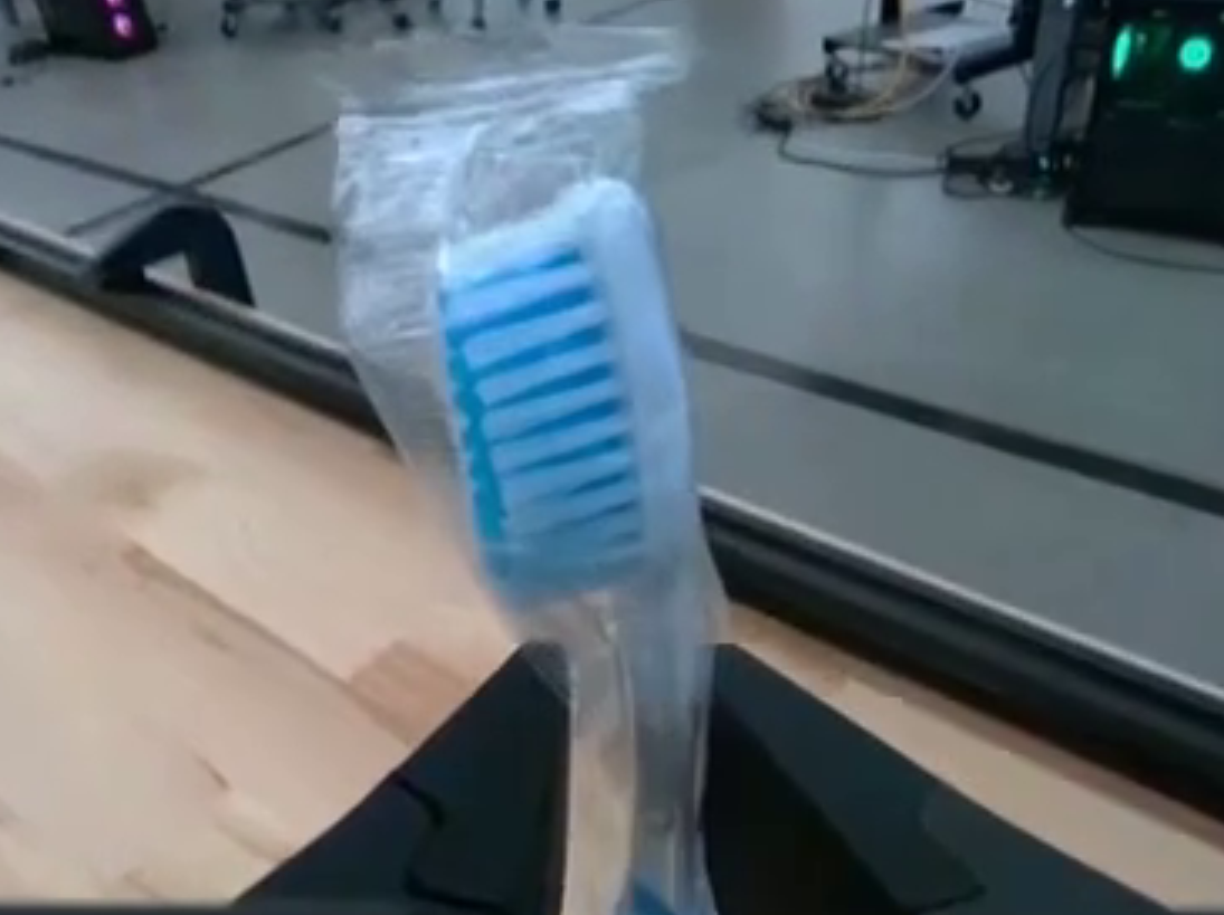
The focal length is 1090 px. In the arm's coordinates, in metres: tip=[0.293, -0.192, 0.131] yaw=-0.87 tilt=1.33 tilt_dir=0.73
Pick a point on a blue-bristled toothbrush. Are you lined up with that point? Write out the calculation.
Blue-bristled toothbrush: at (551, 296)
Going straight down, the gripper lands: below the picture
Error right in the picture ≈ -0.003 m
Error up in the picture ≈ -0.008 m (measured parallel to the ground, though from here the point appears above the landing spot)
Picture right, in the arm's axes = (cos(yaw), sin(yaw)) = (cos(-0.87), sin(-0.87)) = (0.645, -0.764)
Picture up, in the arm's axes = (-sin(yaw), cos(yaw)) = (0.764, 0.645)
Move = error right × picture right + error up × picture up = -0.003 × (0.645, -0.764) + (-0.008) × (0.764, 0.645) = (-0.008, -0.003) m
Goal = tip + move = (0.293, -0.192) + (-0.008, -0.003) = (0.285, -0.195) m
Distance to move = √((-0.008)² + (-0.003)²) = 0.009 m
Lined up (within 0.02 m)? 0.009 < 0.02, so yes
